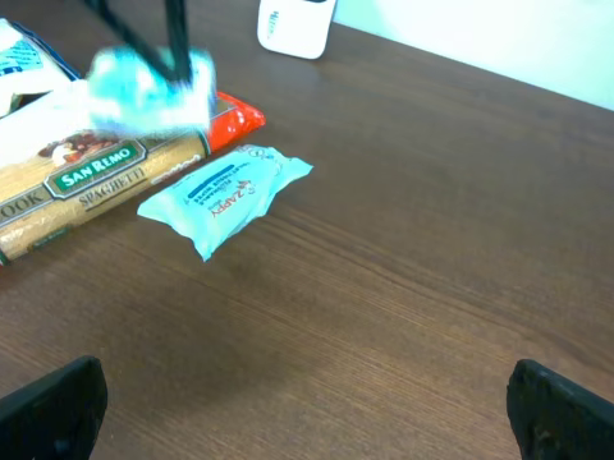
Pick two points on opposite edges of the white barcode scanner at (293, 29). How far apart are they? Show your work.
True size ≈ 9.2 cm
Opposite edges: (257, 29), (328, 29)
Size in the image = 328 - 257 = 71 px
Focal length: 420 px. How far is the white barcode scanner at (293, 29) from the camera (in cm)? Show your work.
Depth = focal length × true size / size in the image = 420 × 9.2 / 71 = 54.4 cm
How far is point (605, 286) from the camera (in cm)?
36.2
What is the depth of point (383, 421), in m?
0.266
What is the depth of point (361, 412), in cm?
26.7
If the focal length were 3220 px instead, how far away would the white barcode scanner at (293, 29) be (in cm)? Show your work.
Depth = focal length × true size / size in the image = 3220 × 9.2 / 71 = 417.2 cm
